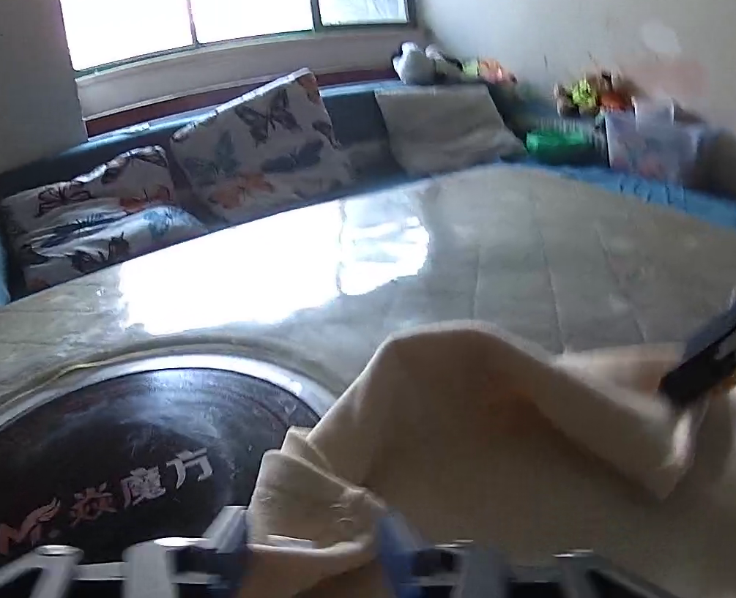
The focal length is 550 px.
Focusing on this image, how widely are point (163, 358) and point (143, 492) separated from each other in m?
0.12

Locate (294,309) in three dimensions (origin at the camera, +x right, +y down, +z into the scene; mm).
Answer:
(-49, 7, 368)

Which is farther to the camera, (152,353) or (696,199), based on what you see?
(696,199)

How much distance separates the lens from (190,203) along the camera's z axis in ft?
6.02

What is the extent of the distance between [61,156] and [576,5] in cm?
222.6

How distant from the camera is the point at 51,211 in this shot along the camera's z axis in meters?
1.55

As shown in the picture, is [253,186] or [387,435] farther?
[253,186]

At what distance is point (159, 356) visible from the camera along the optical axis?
0.33 meters

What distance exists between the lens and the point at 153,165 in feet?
5.75

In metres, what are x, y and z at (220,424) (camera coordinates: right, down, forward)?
(-0.074, 0.062, 0.260)

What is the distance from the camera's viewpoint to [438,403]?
0.23 metres

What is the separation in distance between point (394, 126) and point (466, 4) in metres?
1.11

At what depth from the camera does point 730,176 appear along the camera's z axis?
1765mm

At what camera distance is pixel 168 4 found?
7.747 feet

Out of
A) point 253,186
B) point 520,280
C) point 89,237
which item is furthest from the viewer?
point 253,186

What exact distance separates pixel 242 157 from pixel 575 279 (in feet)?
5.50

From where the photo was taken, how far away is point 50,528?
196 millimetres
